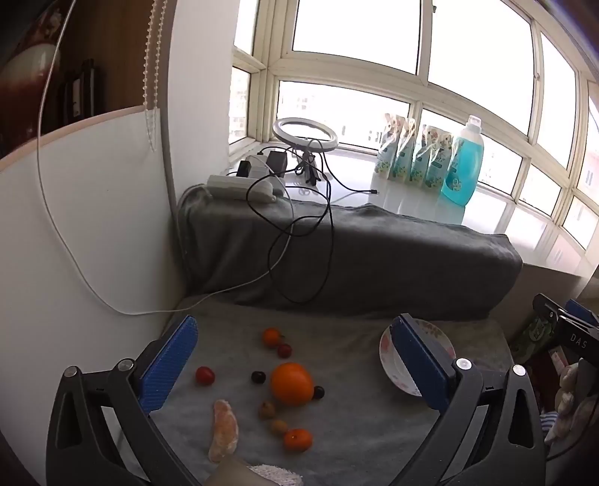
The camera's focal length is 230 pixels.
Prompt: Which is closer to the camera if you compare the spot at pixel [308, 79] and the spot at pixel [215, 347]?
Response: The spot at pixel [215, 347] is closest.

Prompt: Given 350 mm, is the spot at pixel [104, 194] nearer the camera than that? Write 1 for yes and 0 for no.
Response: 1

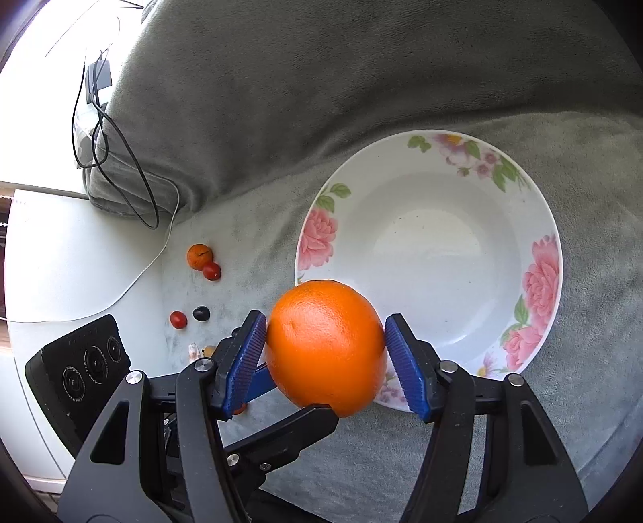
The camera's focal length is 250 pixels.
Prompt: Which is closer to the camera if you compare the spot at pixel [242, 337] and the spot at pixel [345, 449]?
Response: The spot at pixel [242, 337] is closest.

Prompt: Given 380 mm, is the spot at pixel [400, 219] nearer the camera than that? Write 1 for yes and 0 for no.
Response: 1

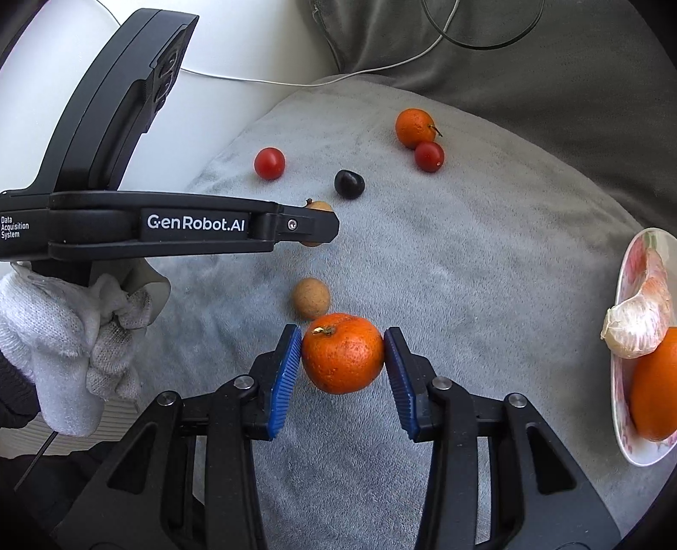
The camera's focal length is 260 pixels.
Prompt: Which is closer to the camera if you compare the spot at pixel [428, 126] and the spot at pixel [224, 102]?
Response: The spot at pixel [428, 126] is closest.

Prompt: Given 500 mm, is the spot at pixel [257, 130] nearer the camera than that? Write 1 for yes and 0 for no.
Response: 1

